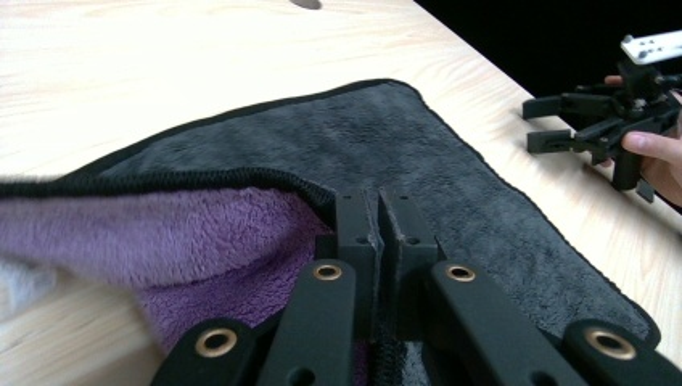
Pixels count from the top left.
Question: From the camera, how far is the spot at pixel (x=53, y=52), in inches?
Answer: 8.4 in.

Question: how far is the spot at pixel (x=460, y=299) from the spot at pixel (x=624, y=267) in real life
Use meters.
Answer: 0.346 m.

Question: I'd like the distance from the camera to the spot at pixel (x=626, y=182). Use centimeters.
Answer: 39.0 cm.

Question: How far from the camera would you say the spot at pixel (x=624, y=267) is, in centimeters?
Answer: 31.2 cm.

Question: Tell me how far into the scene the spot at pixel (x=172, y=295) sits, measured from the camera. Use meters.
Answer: 0.147 m.

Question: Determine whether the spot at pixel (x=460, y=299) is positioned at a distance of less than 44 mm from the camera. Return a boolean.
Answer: False

